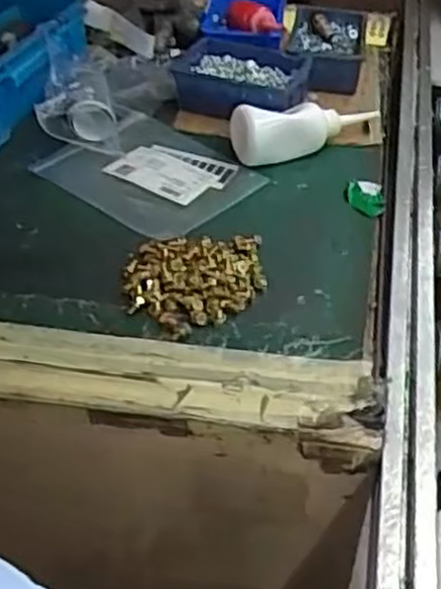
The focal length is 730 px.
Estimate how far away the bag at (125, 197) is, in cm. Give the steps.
Endpoints: (29, 167), (269, 180)
Real size ≈ 24.6 cm
Size in pixels = √((269 - 29)² + (180 - 167)²) = 240 px
Depth = focal length × real size / size in pixels = 730 × 24.6 / 240 = 74.8 cm
